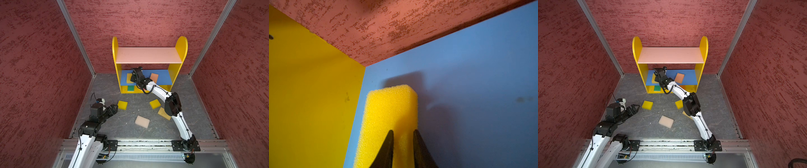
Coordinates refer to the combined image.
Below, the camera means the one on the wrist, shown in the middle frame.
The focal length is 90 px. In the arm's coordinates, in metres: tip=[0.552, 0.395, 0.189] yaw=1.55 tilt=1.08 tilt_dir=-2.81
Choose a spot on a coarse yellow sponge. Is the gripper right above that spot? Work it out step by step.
Coarse yellow sponge: at (390, 107)
Where the gripper would land: (400, 135)
Offset right in the image ≈ -0.008 m
Offset up in the image ≈ 0.025 m
Image right, in the arm's axes = (cos(yaw), sin(yaw)) = (cos(1.55), sin(1.55)) = (0.021, 1.000)
Image up, in the arm's axes = (-sin(yaw), cos(yaw)) = (-1.000, 0.021)
Move = offset right × image right + offset up × image up = -0.008 × (0.021, 1.000) + 0.025 × (-1.000, 0.021) = (-0.025, -0.007) m
New position = tip + move = (0.552, 0.395) + (-0.025, -0.007) = (0.527, 0.388) m
Length of the move = √((-0.025)² + (-0.007)²) = 0.026 m
Lined up (within 0.02 m)? 0.026 ≥ 0.02, so no
